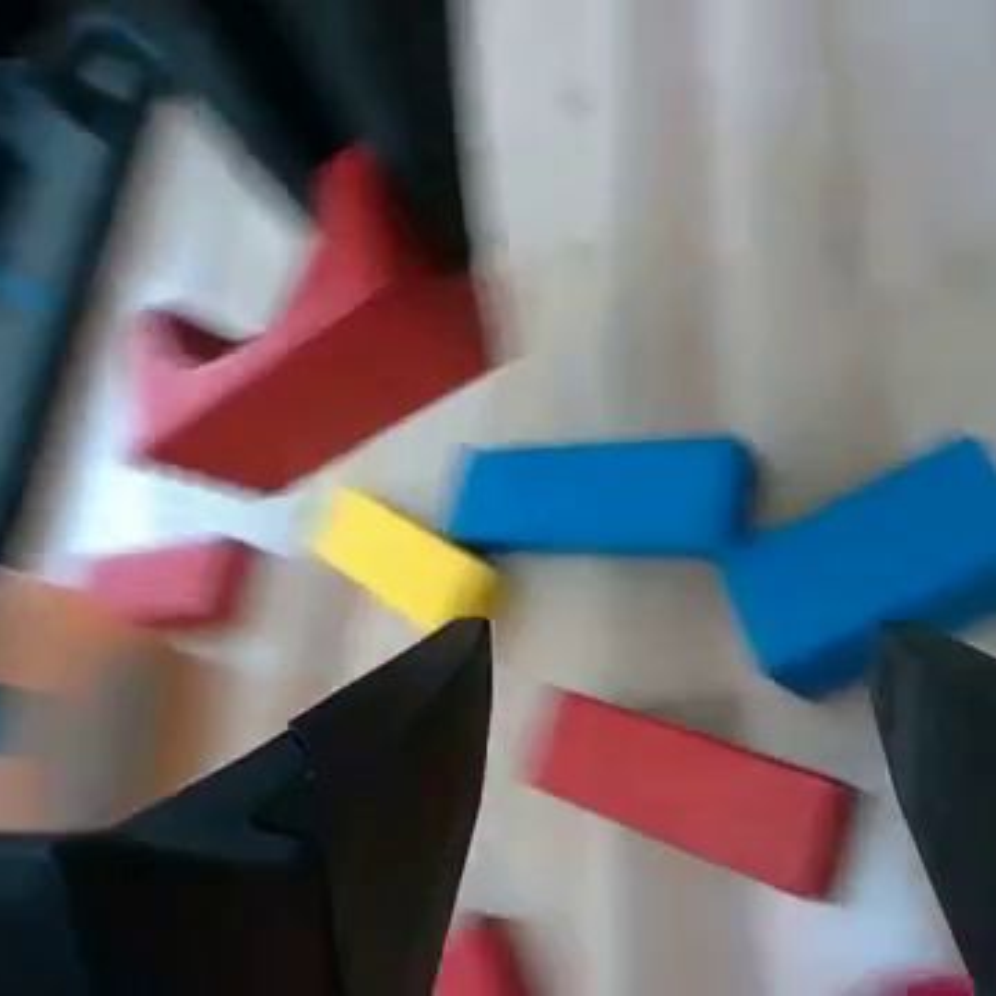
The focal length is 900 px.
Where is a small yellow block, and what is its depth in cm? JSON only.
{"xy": [405, 557], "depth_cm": 27.0}
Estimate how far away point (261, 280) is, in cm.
41.0
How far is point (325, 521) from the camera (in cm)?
31.8
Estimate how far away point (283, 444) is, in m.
0.15
